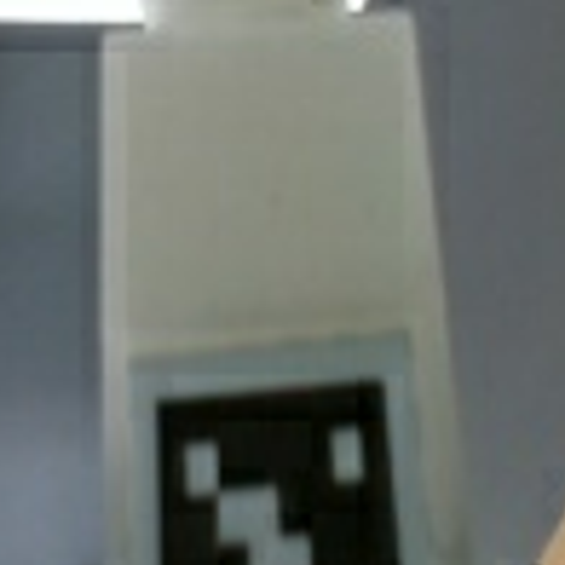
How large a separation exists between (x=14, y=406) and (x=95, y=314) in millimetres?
38

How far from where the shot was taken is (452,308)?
0.965 feet

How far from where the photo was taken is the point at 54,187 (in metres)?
0.235

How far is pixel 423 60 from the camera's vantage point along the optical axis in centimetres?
23.3

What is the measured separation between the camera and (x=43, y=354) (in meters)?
0.272

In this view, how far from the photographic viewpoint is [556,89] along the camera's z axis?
24.7 cm

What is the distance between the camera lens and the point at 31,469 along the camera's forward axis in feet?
1.002

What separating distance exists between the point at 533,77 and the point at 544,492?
0.156 metres

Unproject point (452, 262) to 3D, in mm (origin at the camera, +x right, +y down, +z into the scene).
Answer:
(52, -4, 281)

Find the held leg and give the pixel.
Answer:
(273, 285)

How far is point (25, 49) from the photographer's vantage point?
21.0 cm

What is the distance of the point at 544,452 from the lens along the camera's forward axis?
35.5 centimetres

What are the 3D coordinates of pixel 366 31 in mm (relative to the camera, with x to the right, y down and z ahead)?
(7, -13, 81)
